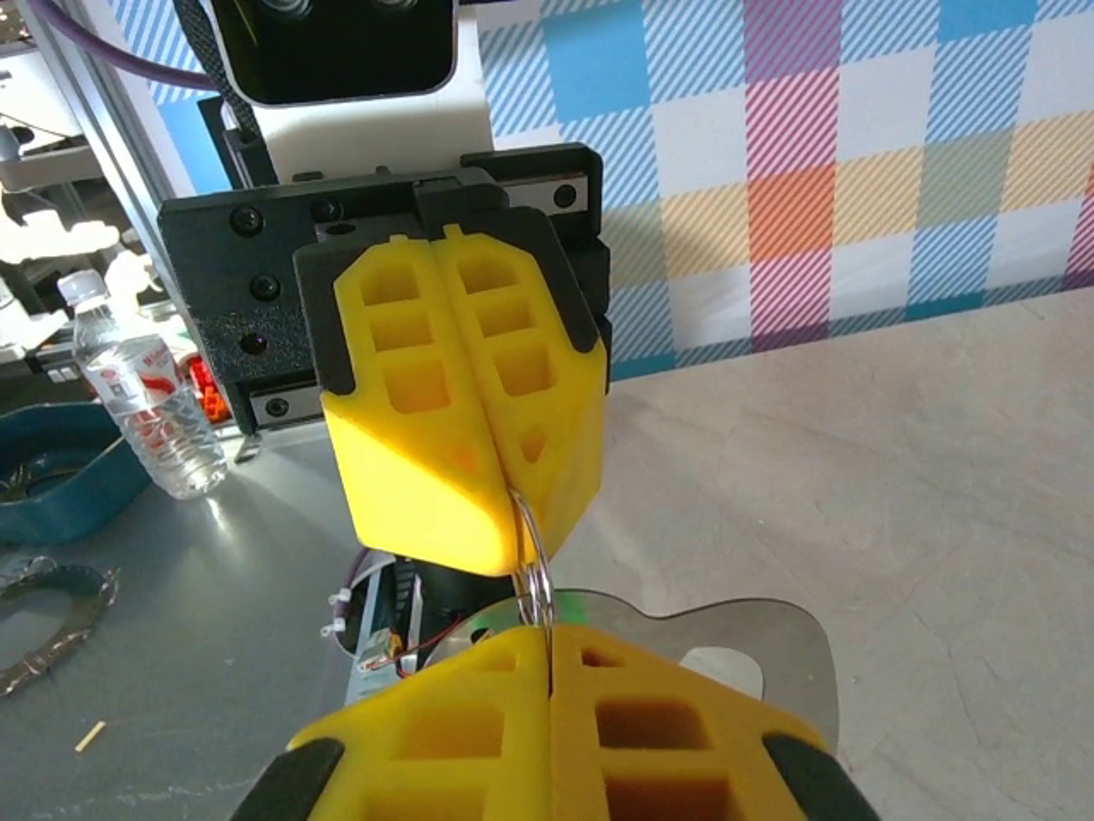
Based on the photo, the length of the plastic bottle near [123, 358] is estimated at 0.231 metres.
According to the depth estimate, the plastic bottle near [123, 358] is 0.590 metres from the camera.
